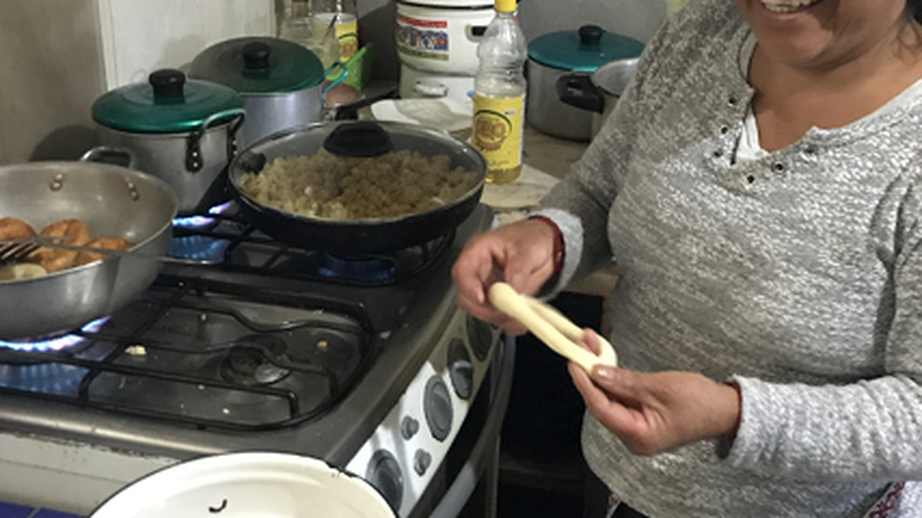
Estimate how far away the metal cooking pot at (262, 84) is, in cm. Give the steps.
Opposite edges: (186, 72), (325, 72)
True size ≈ 19.2 cm
Size in pixels = 325 - 186 = 139 px
Focal length ≈ 1070 px
Depth = focal length × true size / size in pixels = 1070 × 19.2 / 139 = 147.8 cm
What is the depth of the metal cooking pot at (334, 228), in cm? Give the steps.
Opposite edges: (229, 181), (485, 181)
True size ≈ 30.6 cm
Size in pixels = 485 - 229 = 256 px
Depth = focal length × true size / size in pixels = 1070 × 30.6 / 256 = 127.9 cm
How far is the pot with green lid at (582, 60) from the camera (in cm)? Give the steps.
Opposite edges: (584, 24), (584, 142)
True size ≈ 20.7 cm
Size in pixels = 142 - 24 = 118 px
Depth = focal length × true size / size in pixels = 1070 × 20.7 / 118 = 187.7 cm
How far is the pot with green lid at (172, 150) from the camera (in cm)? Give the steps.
Opposite edges: (91, 107), (234, 156)
True size ≈ 18.2 cm
Size in pixels = √((234 - 91)² + (156 - 107)²) = 151 px
Depth = focal length × true size / size in pixels = 1070 × 18.2 / 151 = 129.0 cm
